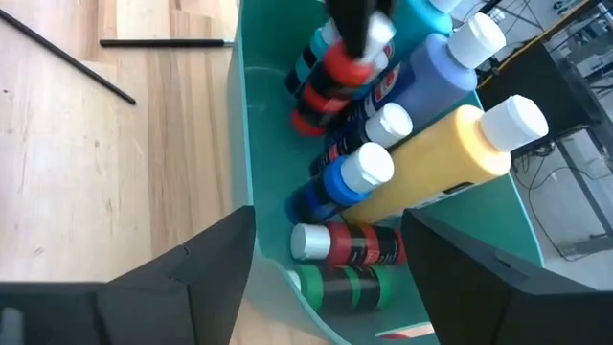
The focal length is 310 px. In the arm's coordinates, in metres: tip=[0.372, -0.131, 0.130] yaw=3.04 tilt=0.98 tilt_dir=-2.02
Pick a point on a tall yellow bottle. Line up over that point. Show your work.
Tall yellow bottle: pixel (435, 168)
Where the gripper would land: (266, 267)
Gap right in the image ≈ 0.096 m
Gap up in the image ≈ 0.066 m
Image right, in the arm's axes = (cos(yaw), sin(yaw)) = (cos(3.04), sin(3.04)) = (-0.995, 0.101)
Image up, in the arm's axes = (-sin(yaw), cos(yaw)) = (-0.101, -0.995)
Move = gap right * image right + gap up * image up = 0.096 * (-0.995, 0.101) + 0.066 * (-0.101, -0.995) = (-0.102, -0.056) m
Goal = tip + move = (0.372, -0.131) + (-0.102, -0.056) = (0.270, -0.187) m
Length of the move = sqrt((-0.102)^2 + (-0.056)^2) = 0.116 m
Already lined up (within 0.02 m)? 0.116 >= 0.02, so no
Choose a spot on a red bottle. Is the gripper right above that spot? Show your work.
Red bottle: pixel (349, 246)
Where the gripper would land: (266, 267)
Gap right in the image ≈ 0.081 m
Gap up in the image ≈ 0.034 m
Image right, in the arm's axes = (cos(yaw), sin(yaw)) = (cos(3.04), sin(3.04)) = (-0.995, 0.101)
Image up, in the arm's axes = (-sin(yaw), cos(yaw)) = (-0.101, -0.995)
Move = gap right * image right + gap up * image up = 0.081 * (-0.995, 0.101) + 0.034 * (-0.101, -0.995) = (-0.084, -0.026) m
Goal = tip + move = (0.372, -0.131) + (-0.084, -0.026) = (0.288, -0.157) m
Length of the move = sqrt((-0.084)^2 + (-0.026)^2) = 0.088 m
Lined up (within 0.02 m)? 0.088 >= 0.02, so no
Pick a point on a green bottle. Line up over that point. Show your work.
Green bottle: pixel (349, 286)
Where the gripper would land: (266, 267)
Gap right in the image ≈ 0.080 m
Gap up in the image ≈ 0.006 m, ignoring height (the point only appears below the landing spot because of the viewpoint)
Image right, in the arm's axes = (cos(yaw), sin(yaw)) = (cos(3.04), sin(3.04)) = (-0.995, 0.101)
Image up, in the arm's axes = (-sin(yaw), cos(yaw)) = (-0.101, -0.995)
Move = gap right * image right + gap up * image up = 0.080 * (-0.995, 0.101) + 0.006 * (-0.101, -0.995) = (-0.080, 0.002) m
Goal = tip + move = (0.372, -0.131) + (-0.080, 0.002) = (0.292, -0.129) m
Length of the move = sqrt((-0.080)^2 + 0.002^2) = 0.080 m
Already lined up (within 0.02 m)? 0.080 >= 0.02, so no
